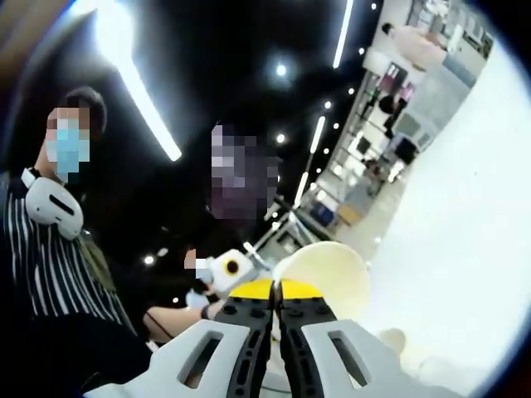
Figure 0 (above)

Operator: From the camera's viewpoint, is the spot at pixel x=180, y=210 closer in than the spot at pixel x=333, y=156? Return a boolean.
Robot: True
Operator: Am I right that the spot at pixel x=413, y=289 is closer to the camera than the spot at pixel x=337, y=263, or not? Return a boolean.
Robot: False
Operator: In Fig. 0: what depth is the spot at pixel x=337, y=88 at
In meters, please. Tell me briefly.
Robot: Roughly 3.69 m.
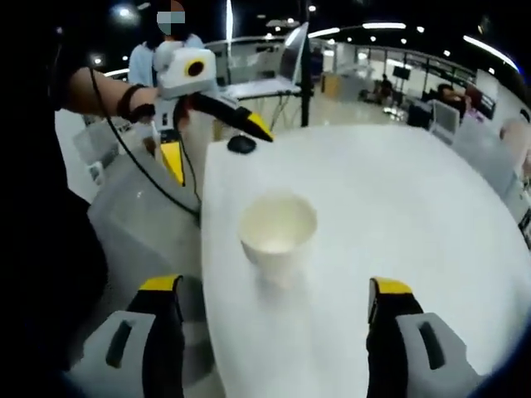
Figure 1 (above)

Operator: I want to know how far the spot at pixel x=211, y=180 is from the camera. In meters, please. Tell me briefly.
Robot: Somewhere near 0.39 m.
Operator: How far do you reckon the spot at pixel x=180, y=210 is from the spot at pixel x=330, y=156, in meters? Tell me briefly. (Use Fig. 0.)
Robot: roughly 5.04 m
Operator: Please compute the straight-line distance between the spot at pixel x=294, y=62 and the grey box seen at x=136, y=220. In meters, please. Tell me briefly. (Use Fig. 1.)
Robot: Roughly 0.60 m in a straight line.
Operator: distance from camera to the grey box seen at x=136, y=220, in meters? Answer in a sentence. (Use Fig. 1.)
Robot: The camera is 0.20 m from the grey box seen at x=136, y=220.
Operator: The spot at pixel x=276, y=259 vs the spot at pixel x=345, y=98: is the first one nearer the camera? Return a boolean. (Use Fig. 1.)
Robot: True
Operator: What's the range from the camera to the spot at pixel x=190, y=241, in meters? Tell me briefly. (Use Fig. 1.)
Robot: Depth: 0.28 m.
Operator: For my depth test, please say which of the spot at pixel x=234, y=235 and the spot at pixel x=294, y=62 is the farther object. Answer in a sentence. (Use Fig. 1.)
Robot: I'd go with the spot at pixel x=294, y=62.
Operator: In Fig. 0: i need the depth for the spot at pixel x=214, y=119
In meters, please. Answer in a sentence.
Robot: I'd estimate 2.19 m.
